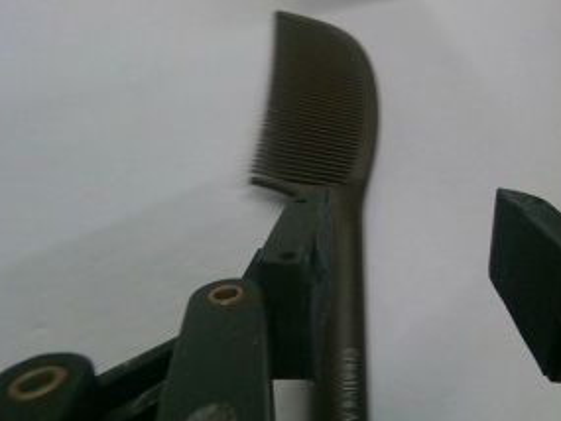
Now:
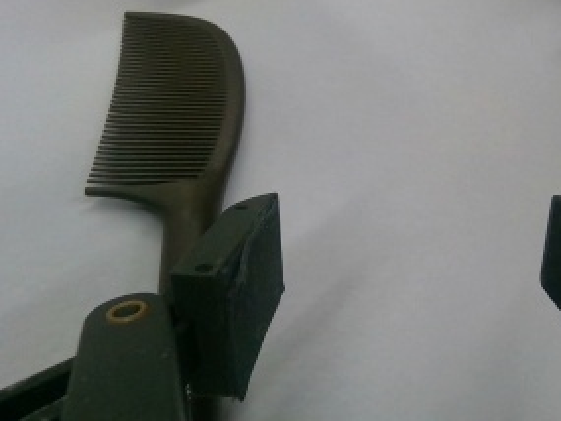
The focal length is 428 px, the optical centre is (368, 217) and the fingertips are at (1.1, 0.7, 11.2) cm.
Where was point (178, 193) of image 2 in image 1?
[327, 196]
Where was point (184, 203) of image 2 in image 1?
[333, 207]
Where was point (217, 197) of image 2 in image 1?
[360, 206]
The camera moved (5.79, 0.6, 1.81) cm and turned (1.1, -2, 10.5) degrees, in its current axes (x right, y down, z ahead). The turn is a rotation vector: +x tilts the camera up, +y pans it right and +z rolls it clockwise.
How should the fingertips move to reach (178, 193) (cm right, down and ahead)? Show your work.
Match in image 1: (327, 196)
Lens distortion: small
With the camera's turn undone = (327, 196) rotated by (-1.1, 2, -10.5) degrees = (340, 211)
Parallax in x = 340 - 178 = 162 px
Pixels from centre = 340 - 368 = -28 px
Depth = (focal length * move right - pixels from centre * move ahead) / parallax = (428 * 5.79 - (-28) * 1.81) / 162 = (2478.12 - (-50.68)) / 162 = 2528.8 / 162 = 15.6 cm
Right of the camera = (x - centre x) * depth / focal length = (178 - 368) * 15.6 / 428 = -6.9 cm
Down from the camera = (y - centre y) * depth / focal length = (193 - 217) * 15.6 / 428 = -0.9 cm
Offset = (right, down, depth) - fingertips = (-6.9, -0.9, 15.6) - (1.1, 0.7, 11.2) = (-8.0, -1.6, 4.4) cm
Is that point where the fingertips would close? no
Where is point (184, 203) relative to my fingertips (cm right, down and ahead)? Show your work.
Match in image 1: (333, 207)
Lens distortion: small
With the camera's turn undone = (333, 207) rotated by (-1.1, 2, -10.5) degrees = (347, 220)
Parallax in x = 347 - 184 = 163 px
Pixels from centre = 347 - 368 = -21 px
Depth = (focal length * move right - pixels from centre * move ahead) / parallax = (428 * 5.79 - (-21) * 1.81) / 163 = (2478.12 - (-38.01)) / 163 = 2516.13 / 163 = 15.4 cm
Right of the camera = (x - centre x) * depth / focal length = (184 - 368) * 15.4 / 428 = -6.6 cm
Down from the camera = (y - centre y) * depth / focal length = (203 - 217) * 15.4 / 428 = -0.5 cm
Offset = (right, down, depth) - fingertips = (-6.6, -0.5, 15.4) - (1.1, 0.7, 11.2) = (-7.7, -1.2, 4.2) cm
Is that point where the fingertips would close? no
